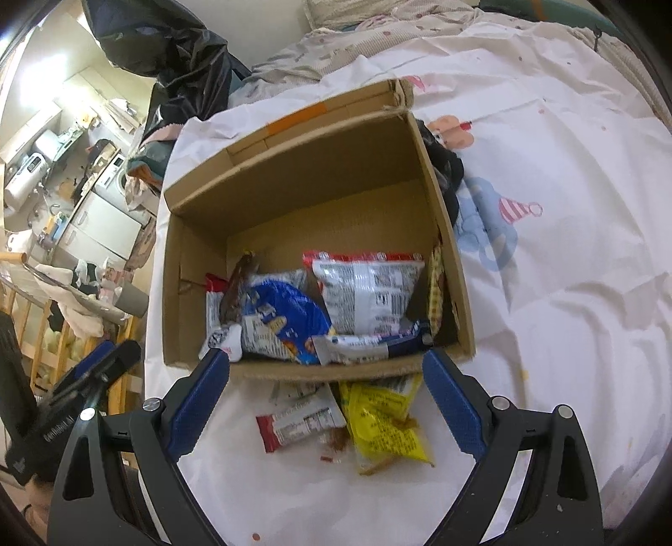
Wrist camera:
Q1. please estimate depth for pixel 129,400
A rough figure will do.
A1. 105 cm.

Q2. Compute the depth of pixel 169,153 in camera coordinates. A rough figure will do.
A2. 49 cm.

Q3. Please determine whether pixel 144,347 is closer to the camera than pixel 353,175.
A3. No.

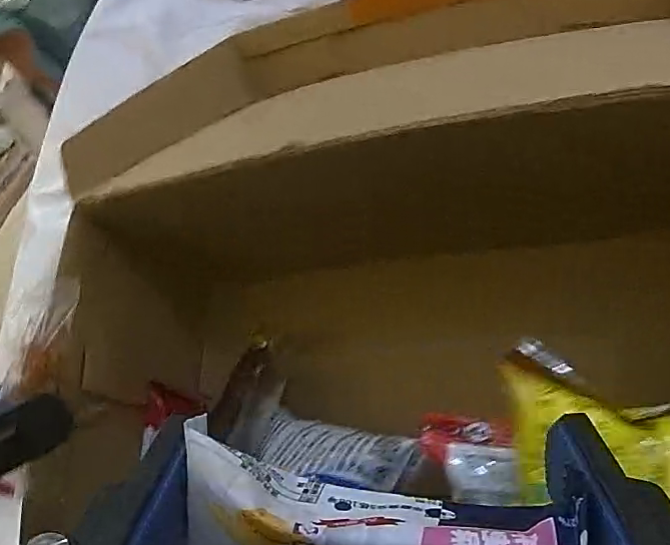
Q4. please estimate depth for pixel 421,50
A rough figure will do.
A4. 35 cm.

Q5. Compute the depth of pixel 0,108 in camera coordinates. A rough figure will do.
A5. 87 cm.

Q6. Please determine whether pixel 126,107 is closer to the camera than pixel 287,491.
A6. No.

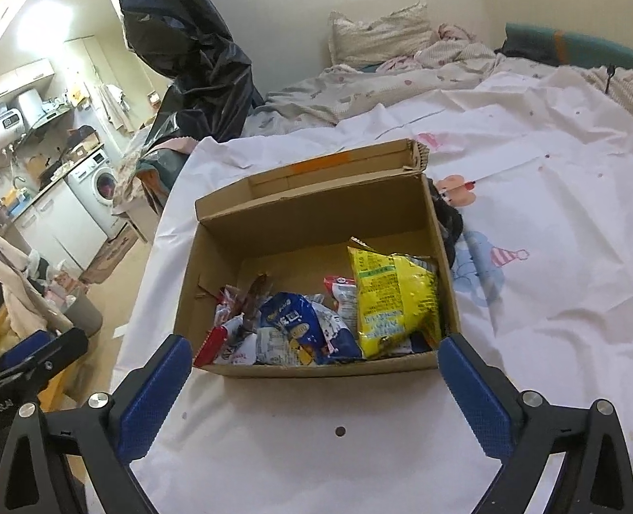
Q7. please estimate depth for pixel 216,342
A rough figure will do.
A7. 26 cm.

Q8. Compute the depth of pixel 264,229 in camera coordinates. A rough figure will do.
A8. 38 cm.

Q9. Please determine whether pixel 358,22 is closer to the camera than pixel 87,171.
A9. Yes.

